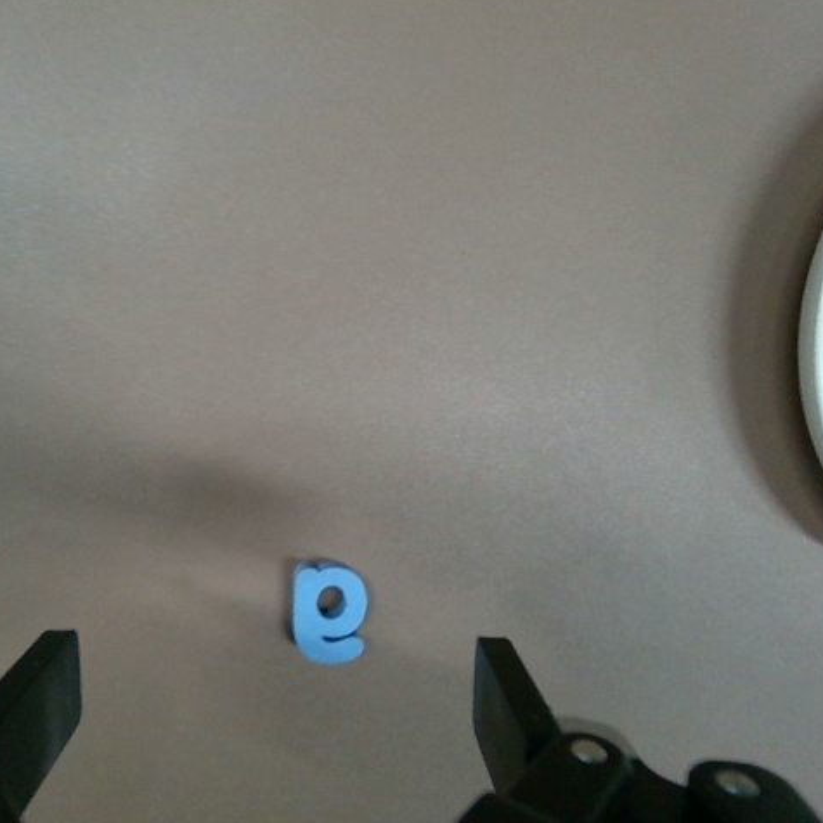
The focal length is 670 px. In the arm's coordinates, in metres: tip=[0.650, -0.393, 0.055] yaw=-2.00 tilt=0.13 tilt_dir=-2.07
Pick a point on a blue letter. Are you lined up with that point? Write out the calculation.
Blue letter: pixel (328, 614)
Where the gripper would land: (266, 583)
Offset right in the image ≈ 0.020 m
Offset up in the image ≈ -0.012 m
Image right, in the arm's axes = (cos(yaw), sin(yaw)) = (cos(-2.00), sin(-2.00)) = (-0.416, -0.909)
Image up, in the arm's axes = (-sin(yaw), cos(yaw)) = (0.909, -0.416)
Move = offset right × image right + offset up × image up = 0.020 × (-0.416, -0.909) + (-0.012) × (0.909, -0.416) = (-0.019, -0.013) m
Goal = tip + move = (0.650, -0.393) + (-0.019, -0.013) = (0.631, -0.406) m
Distance to move = √((-0.019)² + (-0.013)²) = 0.023 m
Lined up (within 0.02 m)? 0.023 ≥ 0.02, so no
